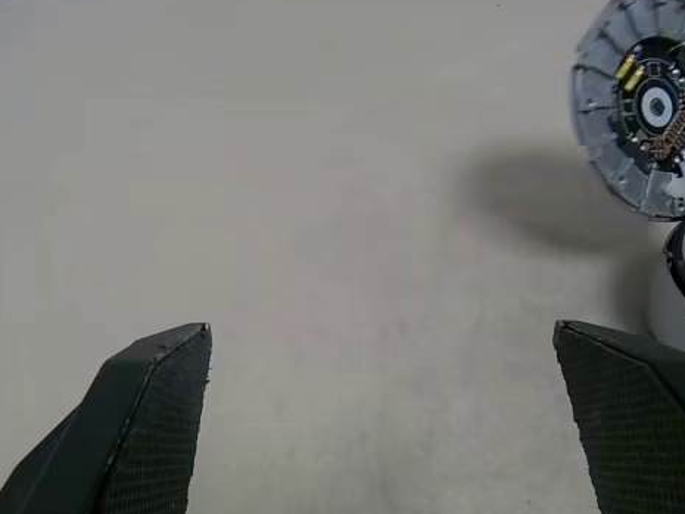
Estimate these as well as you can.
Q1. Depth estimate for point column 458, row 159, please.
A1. The distance from the camera to point column 458, row 159 is 308 millimetres.

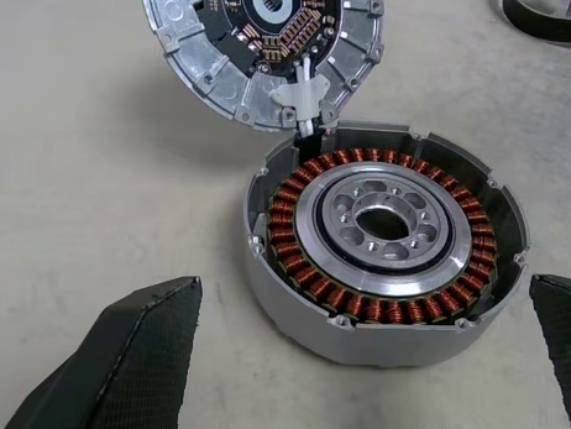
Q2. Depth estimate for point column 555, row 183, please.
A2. The distance from the camera to point column 555, row 183 is 197 millimetres.

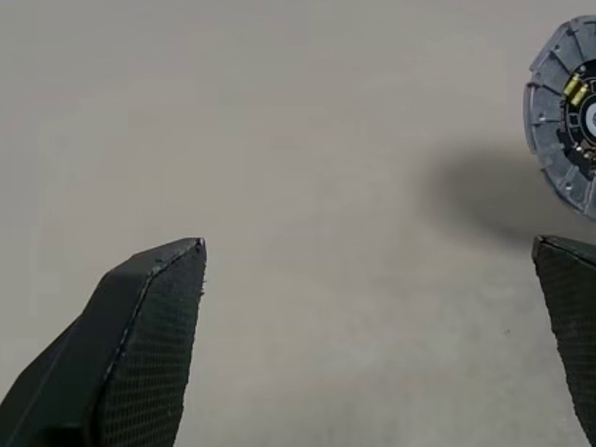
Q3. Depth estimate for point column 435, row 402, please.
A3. The distance from the camera to point column 435, row 402 is 207 millimetres.

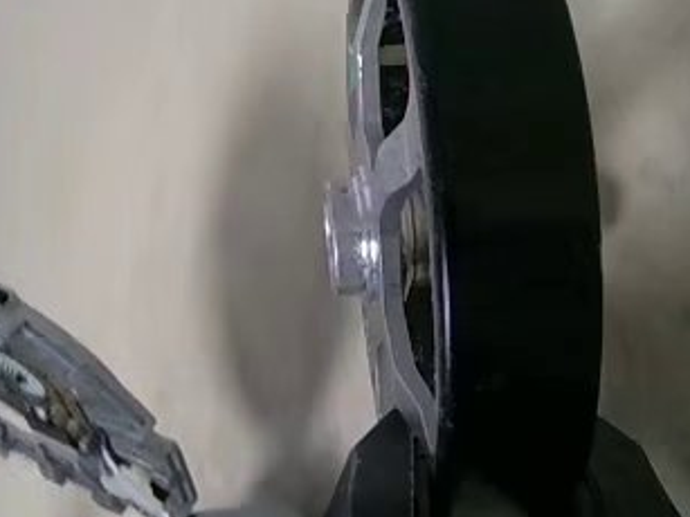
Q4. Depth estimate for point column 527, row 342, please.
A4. The distance from the camera to point column 527, row 342 is 70 millimetres.

